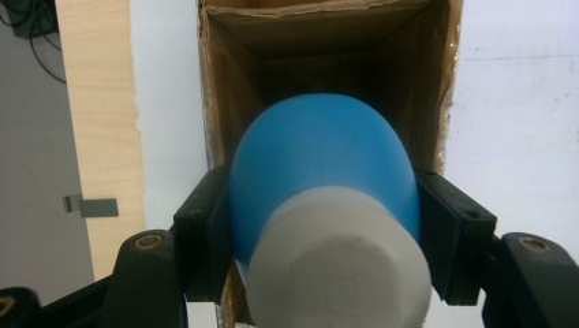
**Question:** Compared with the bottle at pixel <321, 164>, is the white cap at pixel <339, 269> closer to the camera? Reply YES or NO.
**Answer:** YES.

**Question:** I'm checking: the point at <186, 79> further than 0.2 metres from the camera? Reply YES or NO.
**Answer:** YES.

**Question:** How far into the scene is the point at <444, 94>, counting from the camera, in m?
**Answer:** About 0.113 metres.

